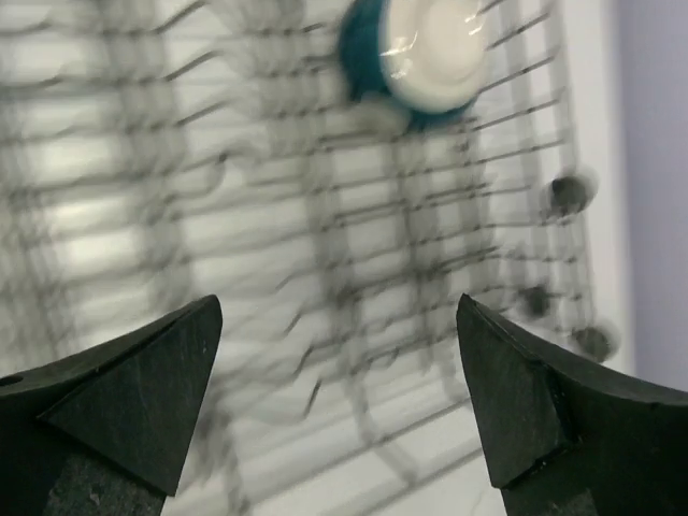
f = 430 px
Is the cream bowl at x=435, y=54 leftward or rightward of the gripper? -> right
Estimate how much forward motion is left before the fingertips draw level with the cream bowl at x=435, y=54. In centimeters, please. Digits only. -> 18.8
